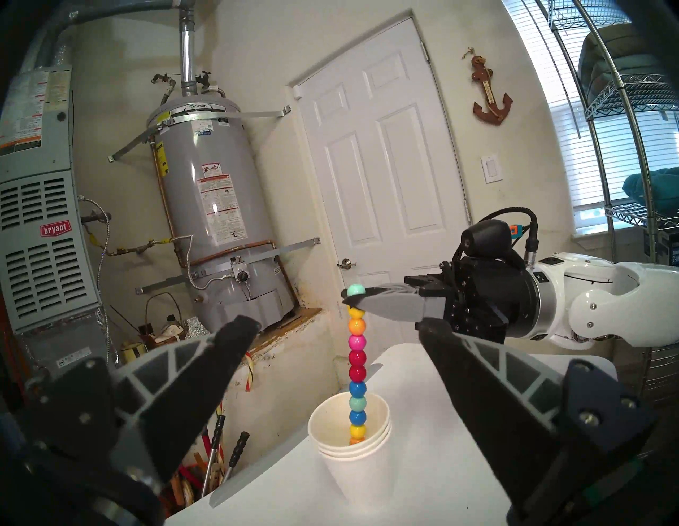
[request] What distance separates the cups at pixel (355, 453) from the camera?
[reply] 22.3 centimetres
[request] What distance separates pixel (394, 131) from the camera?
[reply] 126.8 centimetres
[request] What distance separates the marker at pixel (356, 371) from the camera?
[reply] 23.8 centimetres
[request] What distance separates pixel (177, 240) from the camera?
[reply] 133.2 centimetres
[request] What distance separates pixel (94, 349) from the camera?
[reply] 85.6 centimetres
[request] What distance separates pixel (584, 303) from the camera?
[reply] 21.4 centimetres
